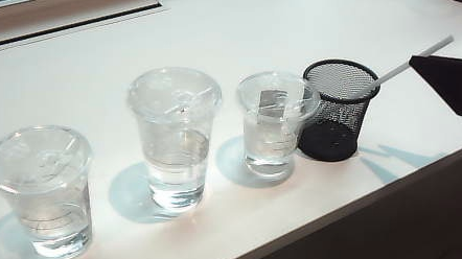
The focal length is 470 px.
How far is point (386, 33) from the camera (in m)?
0.861
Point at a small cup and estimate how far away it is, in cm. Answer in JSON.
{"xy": [36, 166], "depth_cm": 43.6}
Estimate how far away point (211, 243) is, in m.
0.529
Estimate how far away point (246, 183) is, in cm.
59.6
